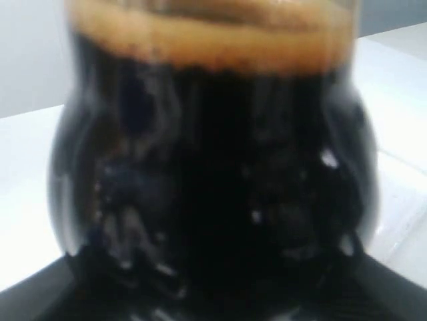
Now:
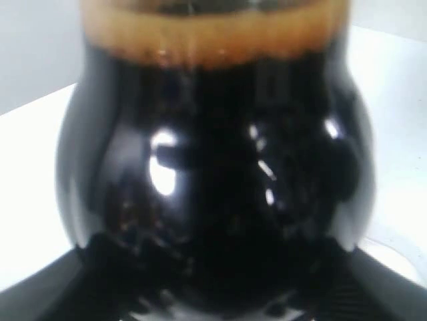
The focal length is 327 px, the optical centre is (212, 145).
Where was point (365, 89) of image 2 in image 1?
out of view
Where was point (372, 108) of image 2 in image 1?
out of view
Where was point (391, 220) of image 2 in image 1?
out of view
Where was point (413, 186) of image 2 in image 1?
out of view
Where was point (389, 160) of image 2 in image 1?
out of view
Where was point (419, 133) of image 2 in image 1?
out of view
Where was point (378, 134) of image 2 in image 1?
out of view
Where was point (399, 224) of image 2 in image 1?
out of view
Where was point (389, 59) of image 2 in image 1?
out of view
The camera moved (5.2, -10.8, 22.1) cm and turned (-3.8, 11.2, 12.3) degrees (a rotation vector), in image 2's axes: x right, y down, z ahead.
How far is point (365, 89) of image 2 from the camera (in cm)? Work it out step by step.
Match in image 1: out of view, so can't triangulate
Estimated depth ≈ 39.3 cm
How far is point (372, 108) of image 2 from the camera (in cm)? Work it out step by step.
Match in image 1: out of view, so can't triangulate
Estimated depth ≈ 36.2 cm
